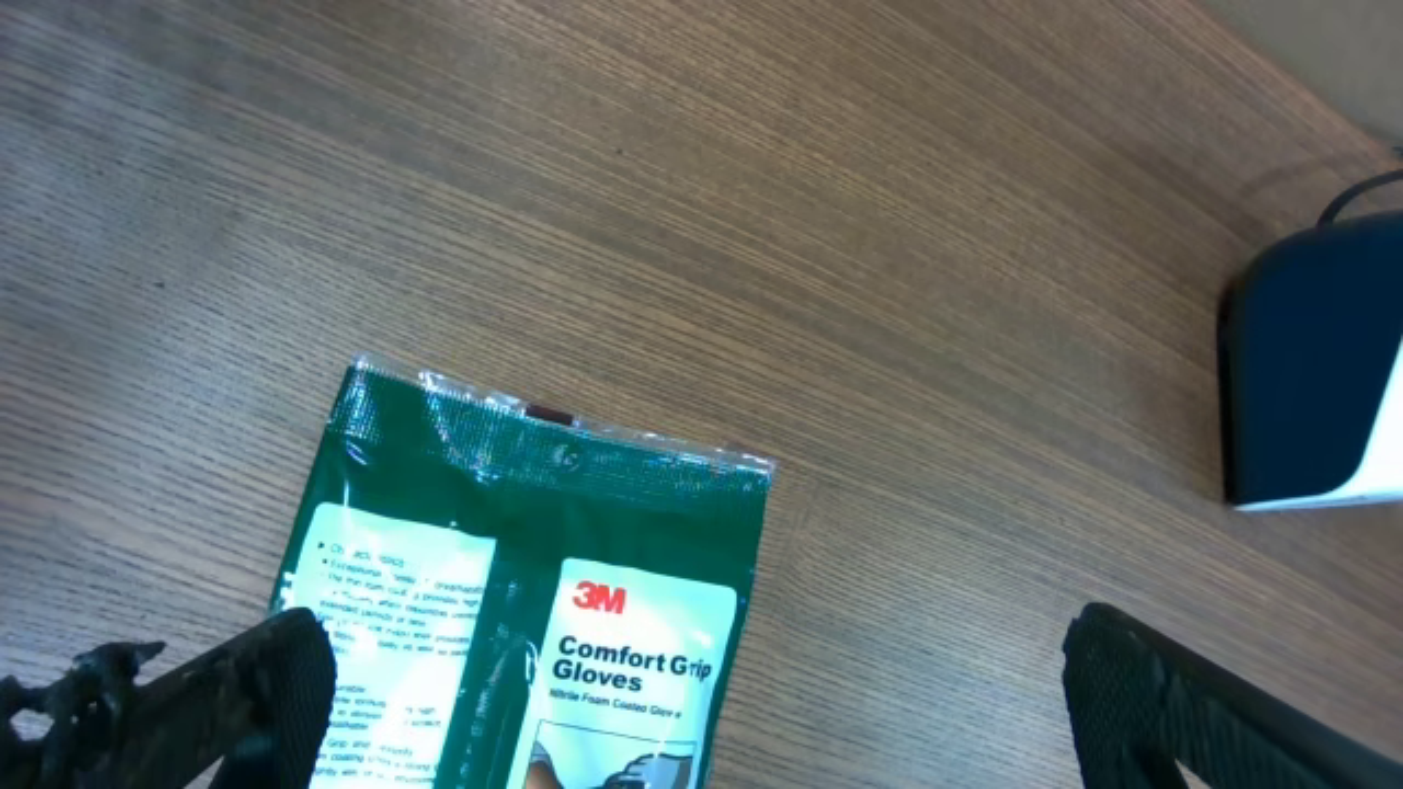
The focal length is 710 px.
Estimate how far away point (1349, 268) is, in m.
0.269
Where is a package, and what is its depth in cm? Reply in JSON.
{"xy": [518, 562], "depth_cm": 21.1}
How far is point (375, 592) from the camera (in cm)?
19.8
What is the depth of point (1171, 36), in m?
0.334
